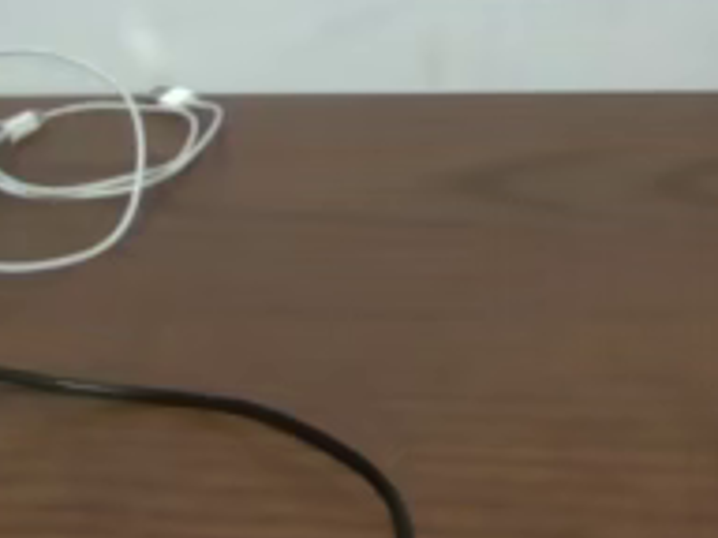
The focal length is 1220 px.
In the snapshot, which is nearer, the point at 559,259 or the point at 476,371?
the point at 476,371

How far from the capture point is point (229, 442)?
1.285 ft

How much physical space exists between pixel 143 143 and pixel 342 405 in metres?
0.213

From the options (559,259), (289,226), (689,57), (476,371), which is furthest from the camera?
(689,57)

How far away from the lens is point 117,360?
1.436 ft

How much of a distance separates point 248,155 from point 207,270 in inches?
4.05

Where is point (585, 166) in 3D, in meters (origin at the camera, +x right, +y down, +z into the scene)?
(0.101, -0.046, 0.533)

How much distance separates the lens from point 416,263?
1.560 feet

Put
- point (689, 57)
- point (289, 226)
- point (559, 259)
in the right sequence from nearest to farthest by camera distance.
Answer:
point (559, 259)
point (289, 226)
point (689, 57)

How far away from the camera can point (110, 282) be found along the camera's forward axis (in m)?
0.484

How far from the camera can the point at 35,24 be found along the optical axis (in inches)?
25.00

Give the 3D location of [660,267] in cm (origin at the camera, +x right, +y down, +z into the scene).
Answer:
(11.6, -0.1, 45.7)

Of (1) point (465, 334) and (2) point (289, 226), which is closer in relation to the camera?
(1) point (465, 334)

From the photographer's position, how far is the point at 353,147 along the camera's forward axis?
571mm

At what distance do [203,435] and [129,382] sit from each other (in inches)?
1.67

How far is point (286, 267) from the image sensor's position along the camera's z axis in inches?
18.95

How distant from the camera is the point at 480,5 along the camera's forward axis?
0.593 m

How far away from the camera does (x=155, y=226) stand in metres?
0.521

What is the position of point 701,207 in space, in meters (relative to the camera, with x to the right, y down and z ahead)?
(0.143, -0.026, 0.495)

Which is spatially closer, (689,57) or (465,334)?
(465,334)

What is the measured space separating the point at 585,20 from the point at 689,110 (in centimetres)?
6.8

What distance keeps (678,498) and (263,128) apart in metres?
0.314

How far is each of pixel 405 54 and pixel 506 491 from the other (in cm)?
30.7
